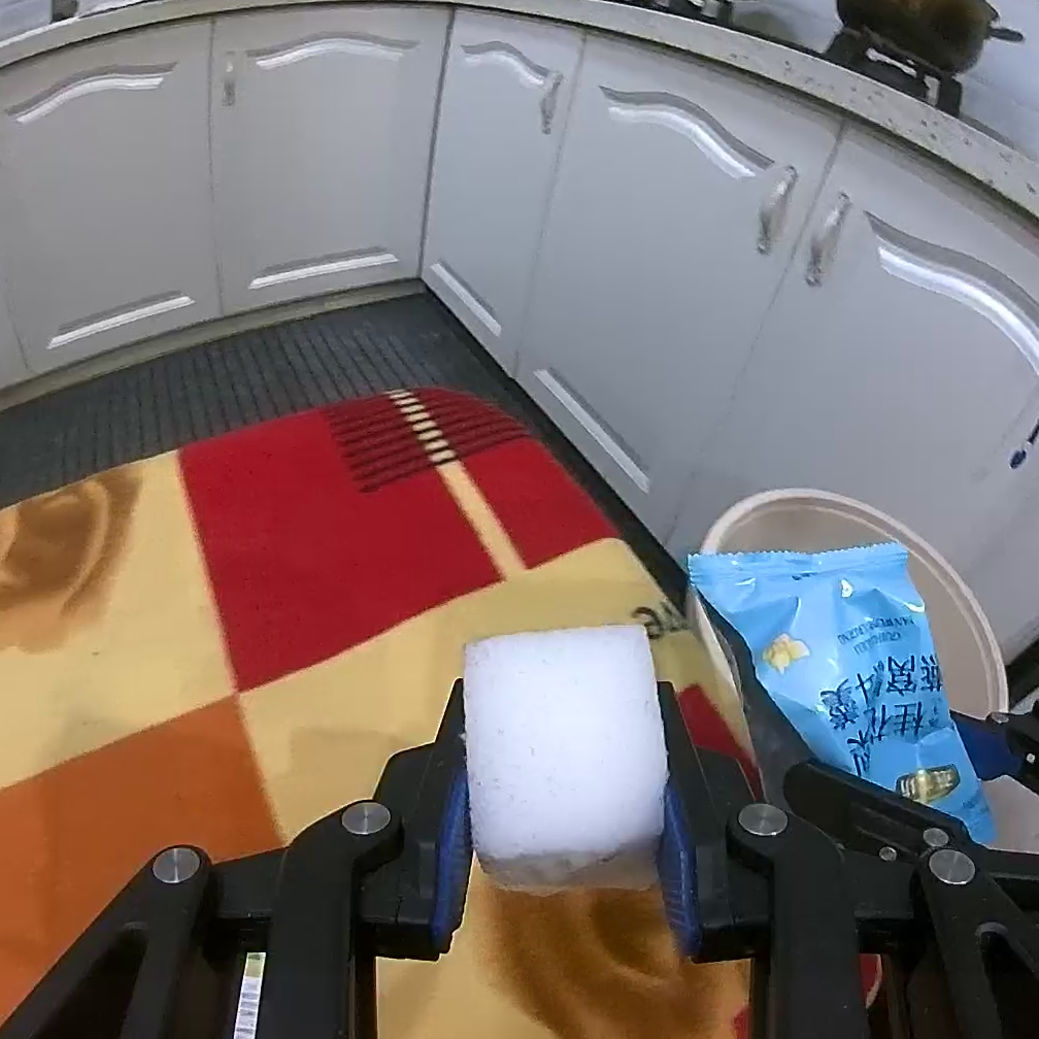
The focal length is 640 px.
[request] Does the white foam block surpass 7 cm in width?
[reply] No
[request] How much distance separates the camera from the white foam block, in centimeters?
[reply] I'd estimate 9.1 cm.
